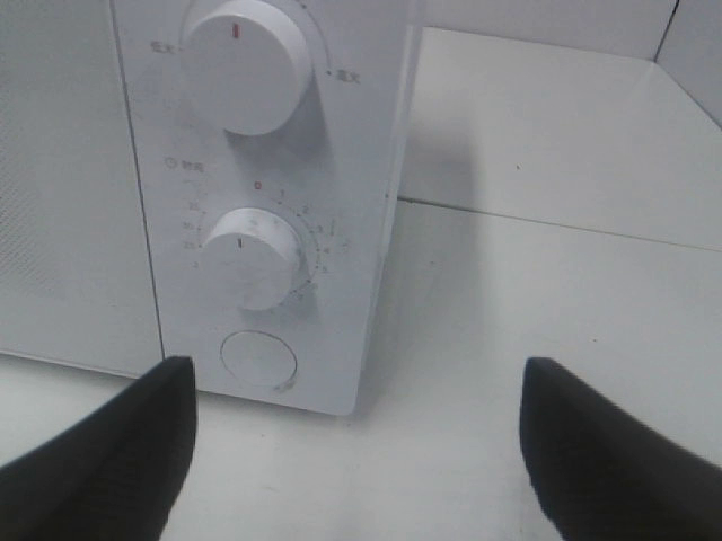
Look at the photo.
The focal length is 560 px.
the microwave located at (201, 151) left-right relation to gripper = Left.
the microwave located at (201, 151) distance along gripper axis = 10.6 cm.
